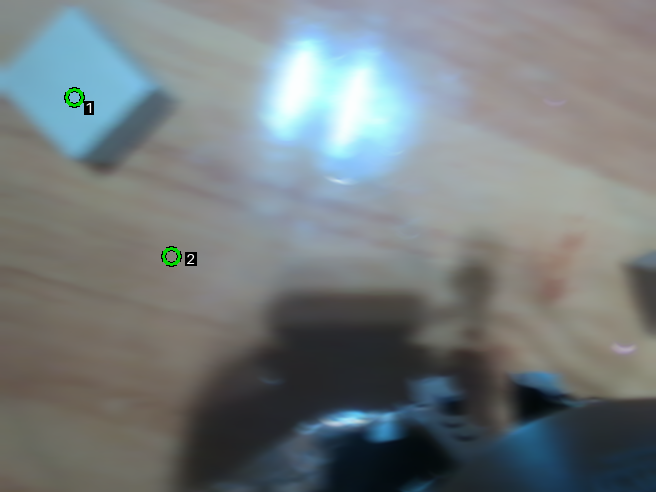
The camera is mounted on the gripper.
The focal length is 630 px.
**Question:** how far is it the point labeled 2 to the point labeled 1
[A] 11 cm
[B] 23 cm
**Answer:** A

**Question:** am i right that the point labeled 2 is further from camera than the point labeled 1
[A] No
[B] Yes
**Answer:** B

